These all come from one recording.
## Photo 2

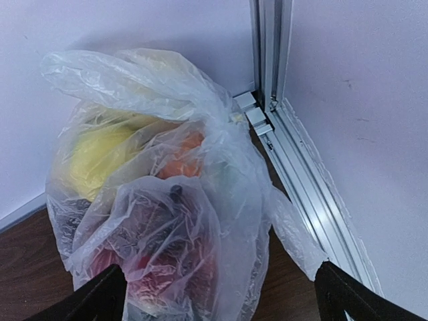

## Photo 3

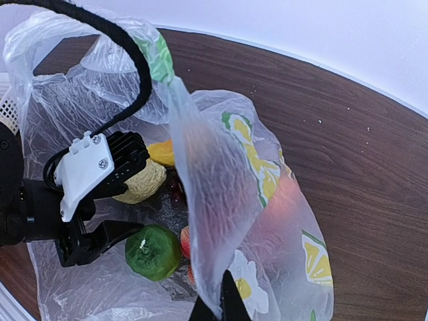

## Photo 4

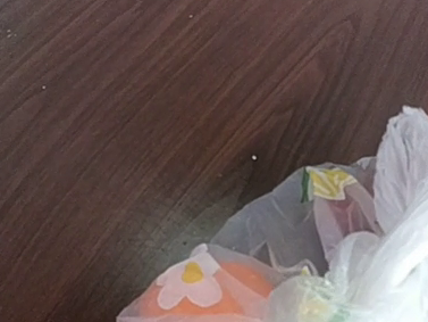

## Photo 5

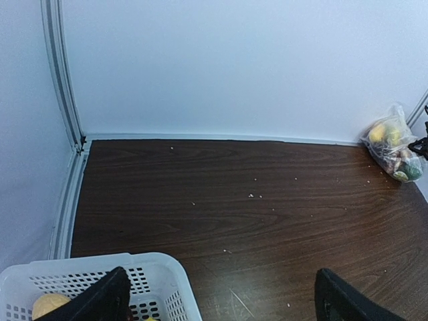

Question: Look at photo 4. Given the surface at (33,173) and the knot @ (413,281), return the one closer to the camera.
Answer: knot @ (413,281)

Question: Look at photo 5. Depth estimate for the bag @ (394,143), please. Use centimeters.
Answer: 61.3

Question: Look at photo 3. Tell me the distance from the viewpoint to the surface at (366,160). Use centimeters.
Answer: 35.4

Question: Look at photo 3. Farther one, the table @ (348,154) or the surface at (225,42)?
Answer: surface at (225,42)

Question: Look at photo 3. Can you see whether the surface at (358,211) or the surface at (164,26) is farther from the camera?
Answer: surface at (164,26)

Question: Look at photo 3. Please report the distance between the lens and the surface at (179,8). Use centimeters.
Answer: 48.0

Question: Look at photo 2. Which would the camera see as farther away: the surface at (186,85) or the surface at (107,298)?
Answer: surface at (186,85)

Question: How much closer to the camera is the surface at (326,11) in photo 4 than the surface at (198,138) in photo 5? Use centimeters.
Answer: 19.8

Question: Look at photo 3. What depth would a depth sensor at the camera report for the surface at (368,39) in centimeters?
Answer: 36.3

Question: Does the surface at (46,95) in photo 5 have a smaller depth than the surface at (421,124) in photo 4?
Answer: No.

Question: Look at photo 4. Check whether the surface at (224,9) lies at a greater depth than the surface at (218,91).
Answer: Yes.

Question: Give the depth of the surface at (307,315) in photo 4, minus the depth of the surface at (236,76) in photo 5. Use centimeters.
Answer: -38.6

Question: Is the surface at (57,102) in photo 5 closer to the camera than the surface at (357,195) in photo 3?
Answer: No.

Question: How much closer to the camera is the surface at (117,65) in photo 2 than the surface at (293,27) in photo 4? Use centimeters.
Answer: 21.9

